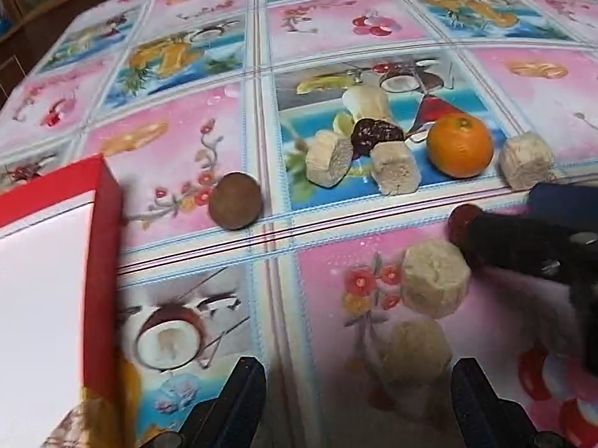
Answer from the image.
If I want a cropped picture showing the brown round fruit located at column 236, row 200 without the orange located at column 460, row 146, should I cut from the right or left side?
right
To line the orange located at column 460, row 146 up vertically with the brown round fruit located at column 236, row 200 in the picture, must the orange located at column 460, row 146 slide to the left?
yes
